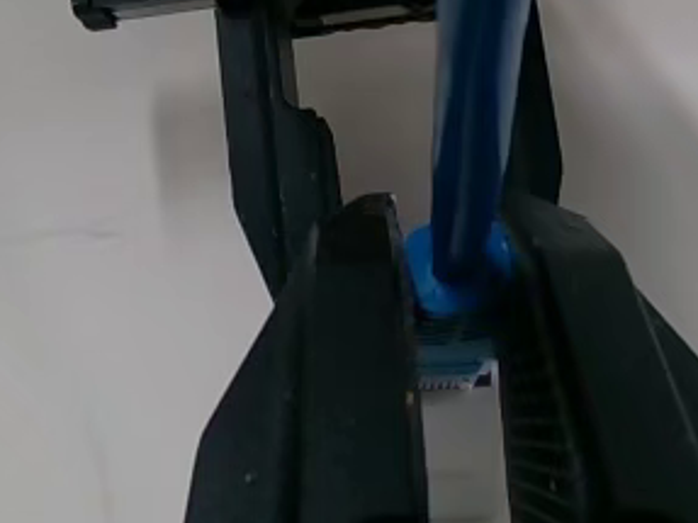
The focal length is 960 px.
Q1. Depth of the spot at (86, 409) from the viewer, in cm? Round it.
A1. 17

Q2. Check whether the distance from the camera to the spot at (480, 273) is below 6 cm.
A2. No

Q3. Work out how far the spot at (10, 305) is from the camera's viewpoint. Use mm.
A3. 184

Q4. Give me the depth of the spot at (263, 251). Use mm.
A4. 134

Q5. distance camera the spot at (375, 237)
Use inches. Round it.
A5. 3

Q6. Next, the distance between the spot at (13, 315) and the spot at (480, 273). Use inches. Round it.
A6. 5

